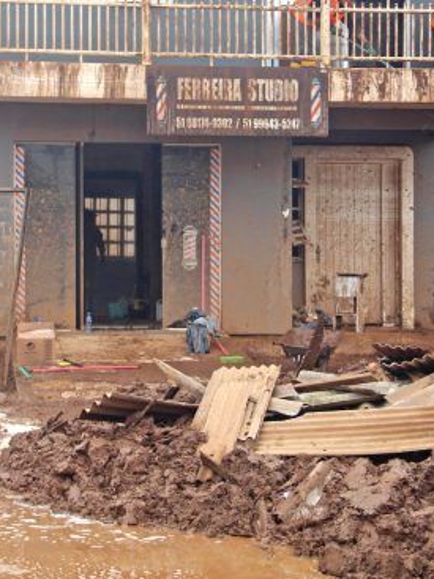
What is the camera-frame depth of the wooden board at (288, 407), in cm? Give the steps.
Edges: (268, 404), (302, 410)
Physical size across the line of sight: about 26.4 cm
Size in pixels = sqrt((302 - 268)^2 + (410 - 404)^2) = 35 px
Focal length: about 1070 px
Depth = focal length * physical size / size in pixels = 1070 * 26.4 / 35 = 807.1 cm
